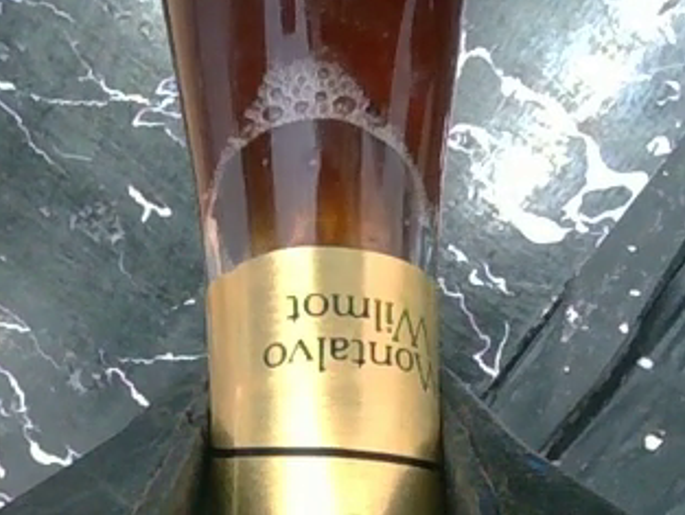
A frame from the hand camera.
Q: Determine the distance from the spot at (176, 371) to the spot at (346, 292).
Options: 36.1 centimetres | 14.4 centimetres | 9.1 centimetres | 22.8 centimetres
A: 22.8 centimetres
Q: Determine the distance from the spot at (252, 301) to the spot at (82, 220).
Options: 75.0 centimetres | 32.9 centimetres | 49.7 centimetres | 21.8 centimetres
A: 21.8 centimetres
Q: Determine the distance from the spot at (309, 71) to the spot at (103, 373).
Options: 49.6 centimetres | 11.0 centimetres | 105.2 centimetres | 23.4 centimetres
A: 23.4 centimetres
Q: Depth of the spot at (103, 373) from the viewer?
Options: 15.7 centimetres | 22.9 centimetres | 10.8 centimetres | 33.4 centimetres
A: 33.4 centimetres
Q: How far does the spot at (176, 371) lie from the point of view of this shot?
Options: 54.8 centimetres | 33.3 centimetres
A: 33.3 centimetres
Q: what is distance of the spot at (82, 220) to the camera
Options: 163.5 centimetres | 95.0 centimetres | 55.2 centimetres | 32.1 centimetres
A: 32.1 centimetres
